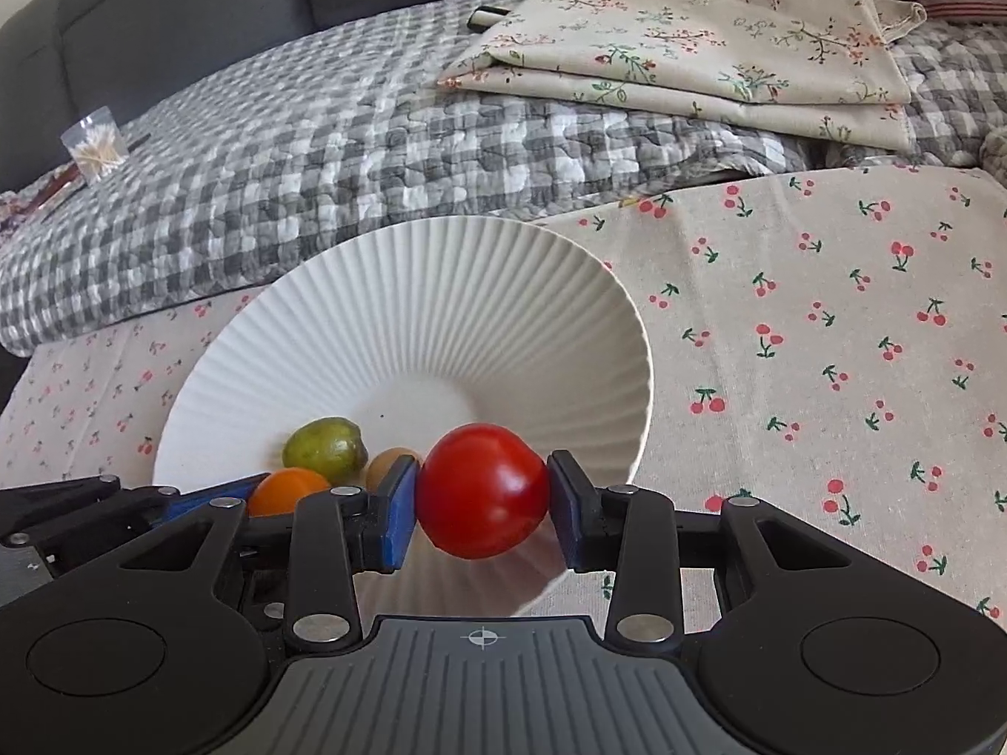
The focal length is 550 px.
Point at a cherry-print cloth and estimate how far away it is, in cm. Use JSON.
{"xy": [864, 341], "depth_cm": 19.4}
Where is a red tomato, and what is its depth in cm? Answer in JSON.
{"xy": [482, 495], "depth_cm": 12.1}
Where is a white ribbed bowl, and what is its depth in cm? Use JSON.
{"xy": [411, 331], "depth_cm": 26.0}
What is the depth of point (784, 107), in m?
0.268
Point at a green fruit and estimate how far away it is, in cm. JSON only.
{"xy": [329, 444], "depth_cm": 21.1}
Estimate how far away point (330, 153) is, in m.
0.349
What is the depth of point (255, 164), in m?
0.367
